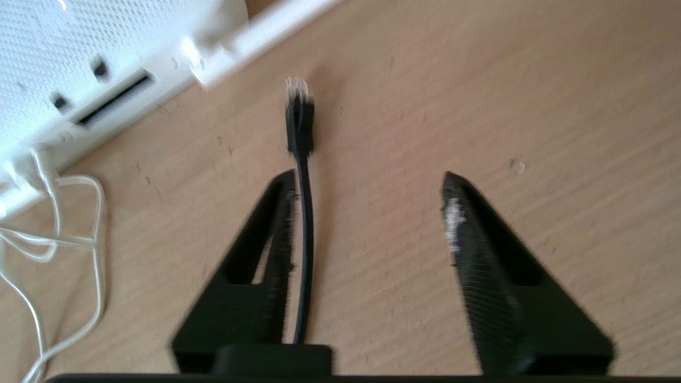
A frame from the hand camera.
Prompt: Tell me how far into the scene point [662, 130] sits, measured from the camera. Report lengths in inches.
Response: It's about 6.6 in away.

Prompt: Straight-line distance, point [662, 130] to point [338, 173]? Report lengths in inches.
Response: Straight line: 6.5 in.

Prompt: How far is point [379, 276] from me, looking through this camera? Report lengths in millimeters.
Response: It's 188 mm away.

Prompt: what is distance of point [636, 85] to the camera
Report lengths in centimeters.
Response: Estimated at 17.5 cm.

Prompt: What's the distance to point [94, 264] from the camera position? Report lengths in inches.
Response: Maybe 9.2 in.

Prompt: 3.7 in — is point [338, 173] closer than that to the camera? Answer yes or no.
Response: no

